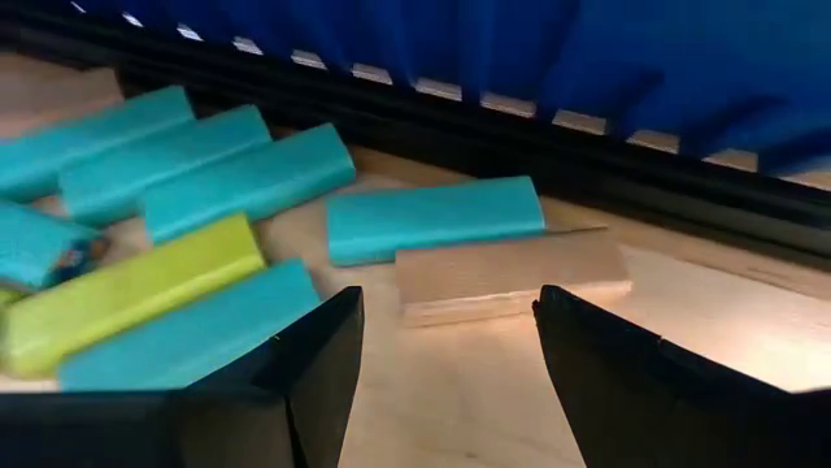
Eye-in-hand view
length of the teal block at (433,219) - 3in
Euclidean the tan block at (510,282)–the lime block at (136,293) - 5in
